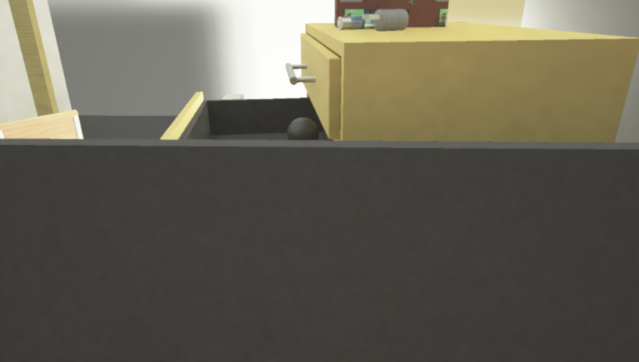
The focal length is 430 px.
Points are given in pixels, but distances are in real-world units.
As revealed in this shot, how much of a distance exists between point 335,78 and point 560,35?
271 mm

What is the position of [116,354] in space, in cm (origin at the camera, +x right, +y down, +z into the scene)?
(-22.5, 19.3, 48.2)

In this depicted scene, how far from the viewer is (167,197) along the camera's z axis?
40.6cm

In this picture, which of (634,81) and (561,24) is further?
(561,24)

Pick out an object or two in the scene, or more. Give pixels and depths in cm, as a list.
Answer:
- charger (388,19): 57.9 cm
- ball (303,130): 73.7 cm
- battery (353,23): 62.0 cm

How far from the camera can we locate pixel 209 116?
2.774ft

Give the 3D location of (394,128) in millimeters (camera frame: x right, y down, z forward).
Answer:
(79, -55, 460)

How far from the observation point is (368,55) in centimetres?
42.8

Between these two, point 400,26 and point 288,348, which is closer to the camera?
point 288,348

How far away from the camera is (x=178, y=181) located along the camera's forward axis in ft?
1.310

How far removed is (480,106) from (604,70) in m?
0.138

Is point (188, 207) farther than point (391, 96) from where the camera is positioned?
No

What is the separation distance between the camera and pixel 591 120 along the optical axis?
48.3 cm

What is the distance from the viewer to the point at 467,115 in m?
0.464

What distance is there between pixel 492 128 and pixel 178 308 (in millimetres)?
387

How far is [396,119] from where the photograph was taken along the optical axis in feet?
1.498

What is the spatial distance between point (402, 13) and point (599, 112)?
27.1cm

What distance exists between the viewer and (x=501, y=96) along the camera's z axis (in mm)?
461
